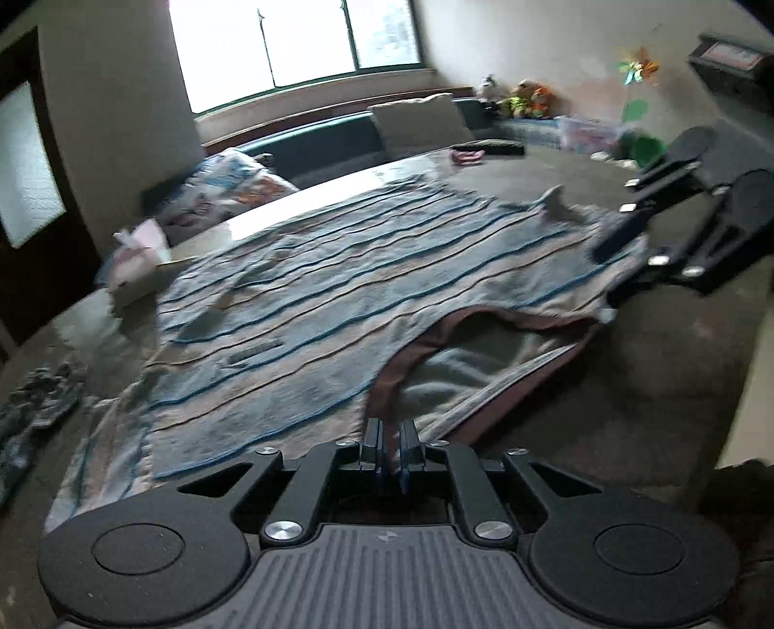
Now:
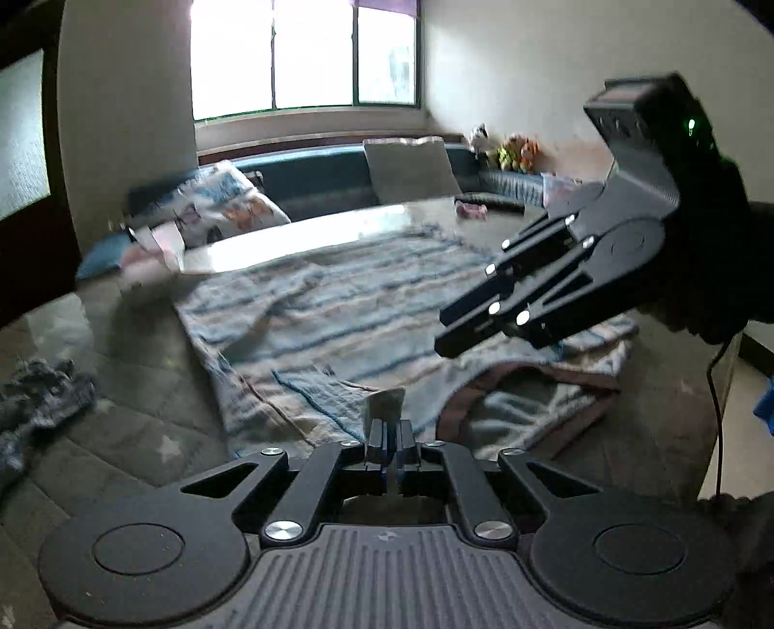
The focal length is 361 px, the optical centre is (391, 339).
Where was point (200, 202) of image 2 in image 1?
[210, 191]
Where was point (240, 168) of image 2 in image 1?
[247, 152]
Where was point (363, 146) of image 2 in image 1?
[370, 111]
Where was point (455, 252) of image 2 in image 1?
[437, 201]
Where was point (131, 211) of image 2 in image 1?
[145, 212]
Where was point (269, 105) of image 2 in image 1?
[270, 86]
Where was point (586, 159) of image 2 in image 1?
[600, 97]
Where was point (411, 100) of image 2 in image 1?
[414, 60]
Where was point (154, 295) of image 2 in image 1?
[141, 290]
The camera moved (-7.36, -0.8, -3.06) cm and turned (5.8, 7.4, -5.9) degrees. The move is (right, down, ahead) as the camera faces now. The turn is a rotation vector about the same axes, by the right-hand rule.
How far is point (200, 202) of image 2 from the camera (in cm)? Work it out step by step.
Match in image 1: (210, 191)
Lens distortion: too large to triangulate
Depth by eye: about 136.9 cm
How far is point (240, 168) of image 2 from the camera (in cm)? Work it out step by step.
Match in image 1: (247, 152)
Lens distortion: too large to triangulate
Depth by eye: about 164.4 cm
